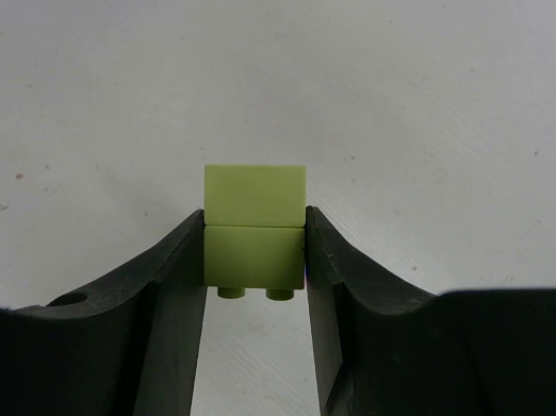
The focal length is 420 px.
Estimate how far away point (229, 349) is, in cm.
31.1
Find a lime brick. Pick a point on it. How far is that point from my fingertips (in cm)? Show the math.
Where the fingertips would meet: at (257, 218), depth ~ 14.9 cm
Lime brick: at (243, 195), depth ~ 13.1 cm
Forward = object depth - fingertip depth = 13.1 - 14.9 = -1.8 cm
Right of the fingertips ~ -0.4 cm
Down from the fingertips ~ -0.9 cm
Total distance = sqrt(forward**2 + right**2 + down**2) = sqrt((-1.8)**2 + (-0.4)**2 + (-0.9)**2) = 2.1 cm
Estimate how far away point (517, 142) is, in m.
0.37
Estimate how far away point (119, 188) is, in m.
0.34
